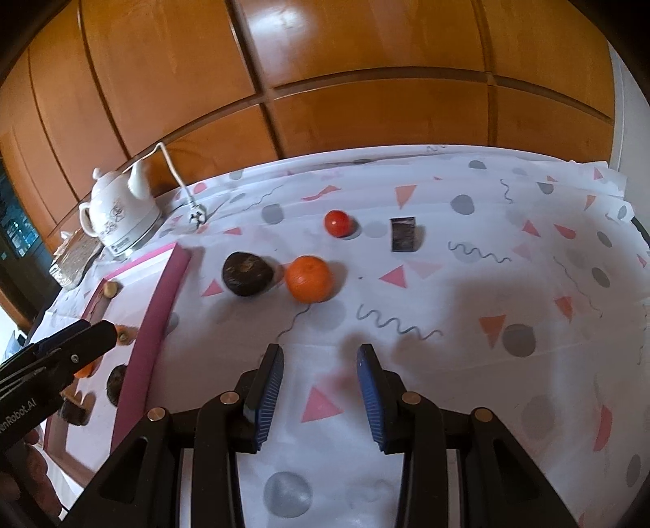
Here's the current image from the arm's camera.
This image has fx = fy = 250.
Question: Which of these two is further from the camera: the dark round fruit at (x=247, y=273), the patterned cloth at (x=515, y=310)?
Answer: The dark round fruit.

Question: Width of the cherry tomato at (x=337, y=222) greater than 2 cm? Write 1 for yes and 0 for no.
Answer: 1

